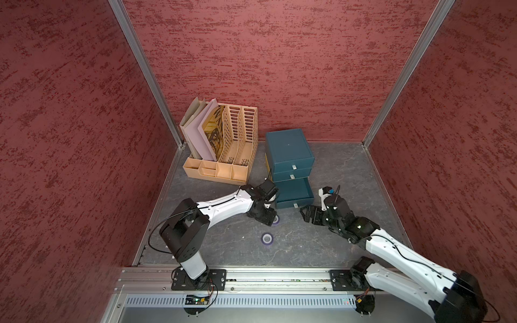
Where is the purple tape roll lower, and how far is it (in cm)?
(267, 238), 85.7 cm
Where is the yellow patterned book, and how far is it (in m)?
(213, 127), 0.987 m
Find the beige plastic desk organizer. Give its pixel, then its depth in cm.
(241, 127), 112.0 cm
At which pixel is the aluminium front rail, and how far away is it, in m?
(245, 288), 0.748 m
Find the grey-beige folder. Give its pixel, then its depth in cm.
(197, 105), 96.8 cm
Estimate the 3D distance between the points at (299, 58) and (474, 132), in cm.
68.0
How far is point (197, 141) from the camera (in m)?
0.958
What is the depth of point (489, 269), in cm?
58.5
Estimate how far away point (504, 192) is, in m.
0.550
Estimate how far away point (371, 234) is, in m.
0.550
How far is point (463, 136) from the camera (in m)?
0.664
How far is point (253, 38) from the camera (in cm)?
80.8
